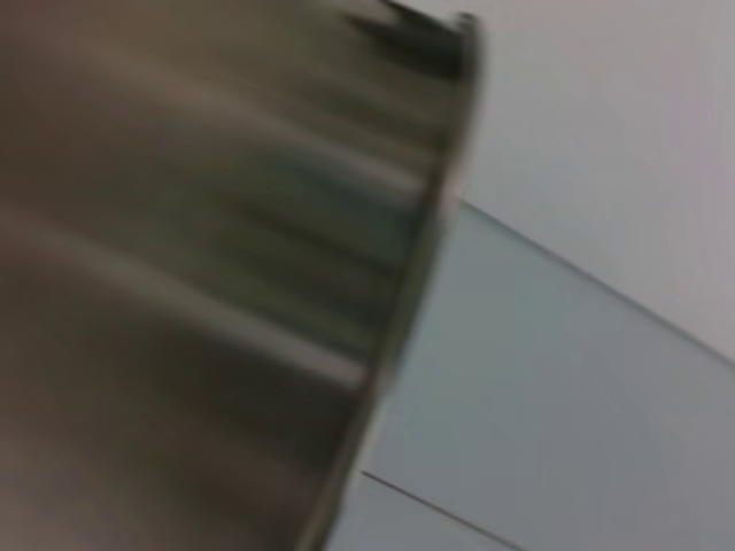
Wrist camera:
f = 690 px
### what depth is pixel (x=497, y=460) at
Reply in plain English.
In this image, the depth of pixel (x=497, y=460) is roughly 65.4 cm.

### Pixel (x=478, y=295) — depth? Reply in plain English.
Judging by eye, pixel (x=478, y=295) is 77.9 cm from the camera.

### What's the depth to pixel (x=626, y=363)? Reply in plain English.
The distance from the camera to pixel (x=626, y=363) is 83.7 cm.

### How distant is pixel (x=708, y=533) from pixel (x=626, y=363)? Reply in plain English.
Pixel (x=626, y=363) and pixel (x=708, y=533) sit about 20.0 cm from each other.

